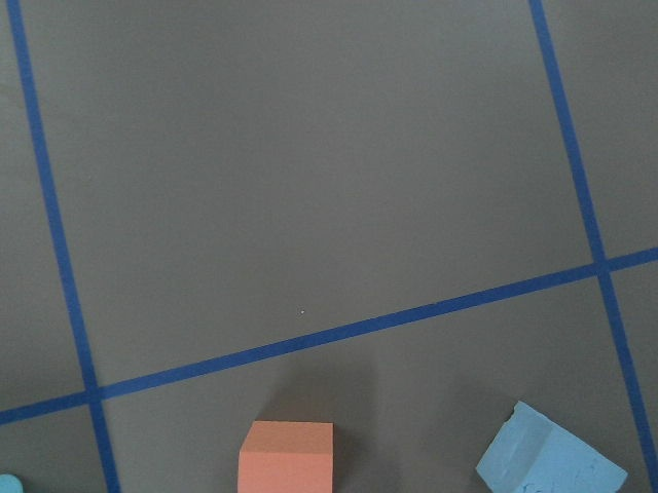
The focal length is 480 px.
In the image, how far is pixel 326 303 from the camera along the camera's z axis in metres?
0.368

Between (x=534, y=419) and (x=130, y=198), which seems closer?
(x=534, y=419)

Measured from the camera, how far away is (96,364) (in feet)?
1.200

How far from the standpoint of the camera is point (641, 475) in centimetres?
36.4

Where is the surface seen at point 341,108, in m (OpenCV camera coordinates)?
(0.010, -0.110, 0.373)

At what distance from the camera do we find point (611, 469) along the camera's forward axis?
0.992 ft

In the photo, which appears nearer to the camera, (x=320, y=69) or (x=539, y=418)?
(x=539, y=418)

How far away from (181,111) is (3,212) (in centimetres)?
15.9

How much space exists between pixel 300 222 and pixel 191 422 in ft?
0.572

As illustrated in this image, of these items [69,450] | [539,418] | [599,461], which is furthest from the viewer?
[69,450]

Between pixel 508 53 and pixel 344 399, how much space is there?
11.75 inches

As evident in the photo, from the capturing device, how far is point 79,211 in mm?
370

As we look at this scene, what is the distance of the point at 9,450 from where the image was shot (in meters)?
0.363

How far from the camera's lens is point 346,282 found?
36.9 cm

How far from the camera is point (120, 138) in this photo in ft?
1.220

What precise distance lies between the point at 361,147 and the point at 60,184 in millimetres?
236

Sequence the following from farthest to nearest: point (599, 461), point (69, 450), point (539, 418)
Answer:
point (69, 450) > point (539, 418) > point (599, 461)

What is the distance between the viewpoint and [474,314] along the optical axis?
36.8 centimetres

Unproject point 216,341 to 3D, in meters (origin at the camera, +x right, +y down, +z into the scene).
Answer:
(-0.087, 0.071, 0.367)

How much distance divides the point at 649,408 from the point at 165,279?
38.7 centimetres

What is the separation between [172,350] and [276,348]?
8.0cm

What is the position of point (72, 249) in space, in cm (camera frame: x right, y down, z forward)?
(-19.8, 0.0, 36.9)

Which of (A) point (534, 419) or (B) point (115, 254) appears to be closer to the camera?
(A) point (534, 419)
